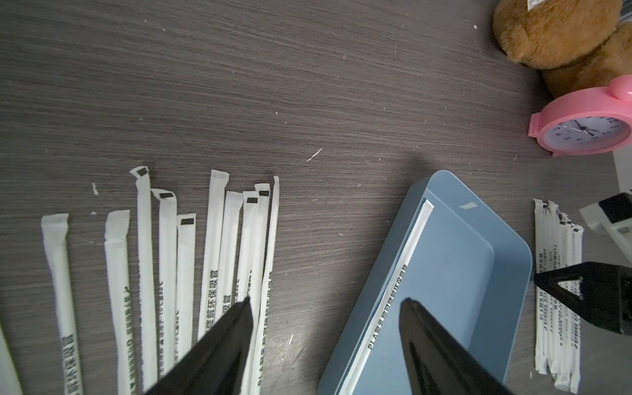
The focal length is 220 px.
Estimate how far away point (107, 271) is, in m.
0.170
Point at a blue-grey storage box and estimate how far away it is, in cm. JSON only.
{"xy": [468, 273], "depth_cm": 28.6}
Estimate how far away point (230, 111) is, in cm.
21.5
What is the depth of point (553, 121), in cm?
33.3
